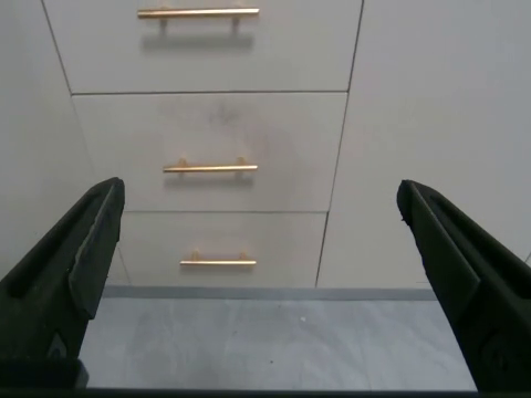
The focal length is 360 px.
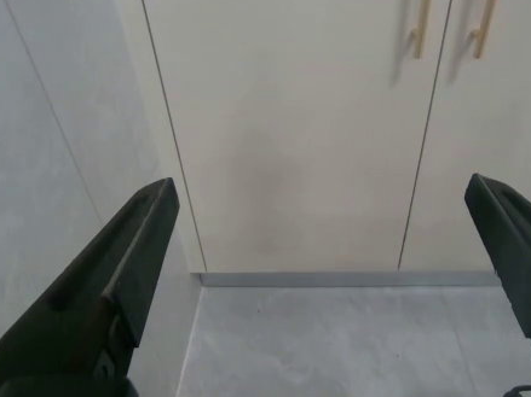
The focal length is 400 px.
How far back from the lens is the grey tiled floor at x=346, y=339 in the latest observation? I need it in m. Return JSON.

{"result_m": 0.770}

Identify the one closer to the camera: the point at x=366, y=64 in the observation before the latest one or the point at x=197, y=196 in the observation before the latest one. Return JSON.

{"result": "point at x=366, y=64 in the observation before the latest one"}

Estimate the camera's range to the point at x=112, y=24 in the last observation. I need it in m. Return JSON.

{"result_m": 0.501}

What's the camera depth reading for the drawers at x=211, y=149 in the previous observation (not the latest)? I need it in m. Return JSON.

{"result_m": 0.584}

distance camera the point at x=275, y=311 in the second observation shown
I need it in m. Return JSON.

{"result_m": 0.833}

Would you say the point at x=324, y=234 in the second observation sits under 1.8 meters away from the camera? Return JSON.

{"result": true}

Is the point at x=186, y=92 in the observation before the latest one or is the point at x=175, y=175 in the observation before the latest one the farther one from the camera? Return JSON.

{"result": "point at x=175, y=175 in the observation before the latest one"}

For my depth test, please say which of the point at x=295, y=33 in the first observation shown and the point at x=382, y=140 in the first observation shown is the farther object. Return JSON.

{"result": "point at x=382, y=140 in the first observation shown"}

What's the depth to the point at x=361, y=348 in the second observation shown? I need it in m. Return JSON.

{"result_m": 0.753}

